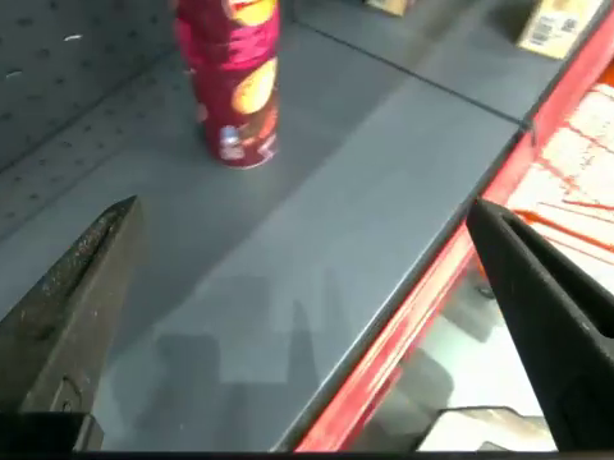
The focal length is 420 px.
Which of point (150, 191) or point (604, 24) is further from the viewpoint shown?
point (604, 24)

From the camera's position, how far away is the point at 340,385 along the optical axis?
0.289 meters

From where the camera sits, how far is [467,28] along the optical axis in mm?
490

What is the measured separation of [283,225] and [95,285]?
0.852ft

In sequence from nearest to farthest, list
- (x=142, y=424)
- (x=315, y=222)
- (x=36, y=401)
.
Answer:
(x=36, y=401), (x=142, y=424), (x=315, y=222)

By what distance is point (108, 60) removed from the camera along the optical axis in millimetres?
330

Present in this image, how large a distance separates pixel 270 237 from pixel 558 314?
26.1cm

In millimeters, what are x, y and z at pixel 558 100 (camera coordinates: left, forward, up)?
(-253, 444, 131)

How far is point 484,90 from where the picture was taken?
44.4 cm

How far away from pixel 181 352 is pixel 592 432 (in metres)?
0.253

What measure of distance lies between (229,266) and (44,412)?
0.855 ft

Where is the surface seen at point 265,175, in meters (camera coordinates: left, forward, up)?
(0.037, 0.368, 0.048)

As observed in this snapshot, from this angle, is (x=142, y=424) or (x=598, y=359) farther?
(x=142, y=424)

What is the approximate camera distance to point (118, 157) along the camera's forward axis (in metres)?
0.369

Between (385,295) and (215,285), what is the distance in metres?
0.129

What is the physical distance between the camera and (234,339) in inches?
11.55

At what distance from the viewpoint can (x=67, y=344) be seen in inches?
2.91

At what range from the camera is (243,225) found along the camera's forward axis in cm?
34.1

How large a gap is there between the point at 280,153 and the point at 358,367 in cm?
19.7

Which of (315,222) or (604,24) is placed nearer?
(315,222)

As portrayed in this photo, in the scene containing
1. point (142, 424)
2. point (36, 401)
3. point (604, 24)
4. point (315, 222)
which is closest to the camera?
point (36, 401)

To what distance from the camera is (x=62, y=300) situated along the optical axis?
8.1cm

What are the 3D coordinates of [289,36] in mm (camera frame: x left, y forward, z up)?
(20, 466, 215)
